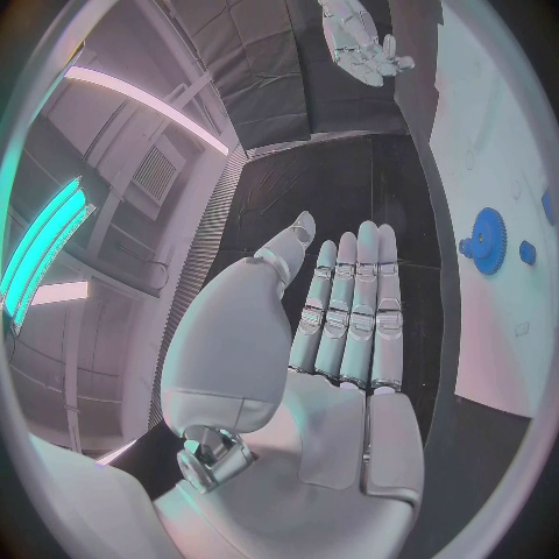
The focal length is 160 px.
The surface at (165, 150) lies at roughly 1.371 metres from the camera.
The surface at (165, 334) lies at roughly 1.302 metres from the camera.
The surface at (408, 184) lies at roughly 0.639 metres from the camera.
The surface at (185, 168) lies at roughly 1.630 metres from the camera.
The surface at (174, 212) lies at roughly 1.532 metres from the camera.
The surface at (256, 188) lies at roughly 1.151 metres from the camera.
